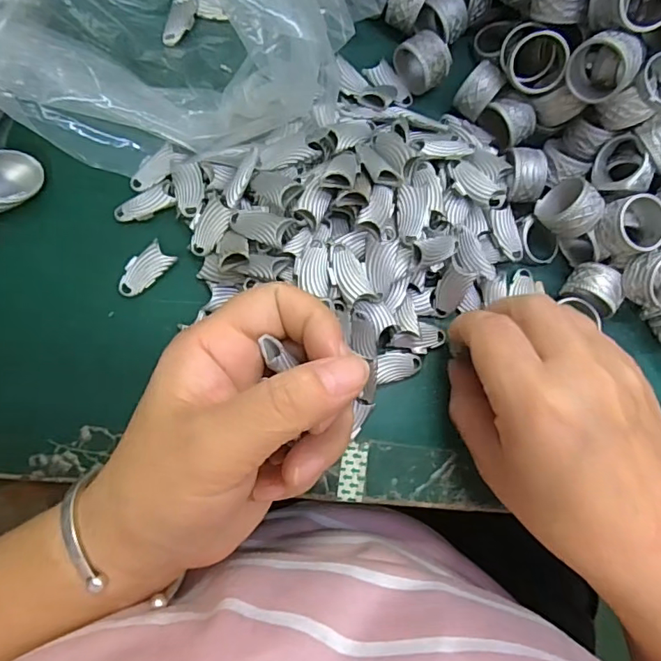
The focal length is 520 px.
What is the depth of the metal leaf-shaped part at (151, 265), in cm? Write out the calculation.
Edges: (119, 292), (162, 252)
Real size ≈ 2.9 cm
Size in pixels = √((162 − 119)² + (292 − 252)²) = 59 px
Distance = focal length × real size / size in pixels = 520 × 2.9 / 59 = 25.6 cm
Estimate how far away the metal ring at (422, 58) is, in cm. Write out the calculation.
Edges: (398, 77), (446, 43)
Real size ≈ 3.1 cm
Size in pixels = √((446 − 398)² + (77 − 43)²) = 59 px
Distance = focal length × real size / size in pixels = 520 × 3.1 / 59 = 27.3 cm
